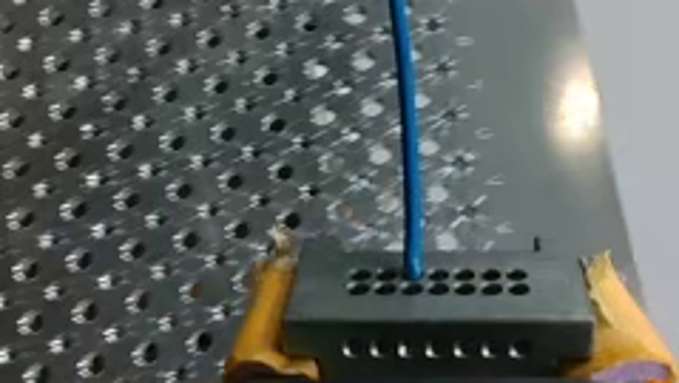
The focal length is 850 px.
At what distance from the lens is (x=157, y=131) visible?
34.7 cm

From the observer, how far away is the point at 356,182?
341 mm

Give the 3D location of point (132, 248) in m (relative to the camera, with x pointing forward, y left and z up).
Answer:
(0.343, 0.080, -0.022)

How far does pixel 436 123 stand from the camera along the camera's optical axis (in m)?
0.344

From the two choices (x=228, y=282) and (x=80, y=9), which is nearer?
(x=228, y=282)

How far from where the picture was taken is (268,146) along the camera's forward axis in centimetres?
34.4

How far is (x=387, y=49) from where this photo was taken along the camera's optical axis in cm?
34.8

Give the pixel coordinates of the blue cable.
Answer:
(402, 63)

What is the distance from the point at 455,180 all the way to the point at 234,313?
0.330ft

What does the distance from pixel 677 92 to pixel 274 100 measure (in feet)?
0.555

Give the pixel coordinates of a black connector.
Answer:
(441, 324)

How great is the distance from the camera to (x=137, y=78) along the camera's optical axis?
35.5 cm

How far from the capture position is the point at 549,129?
0.341 m

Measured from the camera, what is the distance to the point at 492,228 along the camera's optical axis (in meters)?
0.335

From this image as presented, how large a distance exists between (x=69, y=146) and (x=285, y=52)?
9.2 cm

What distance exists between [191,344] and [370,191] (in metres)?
0.090

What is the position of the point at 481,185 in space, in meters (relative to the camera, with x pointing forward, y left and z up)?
(0.338, -0.057, 0.002)
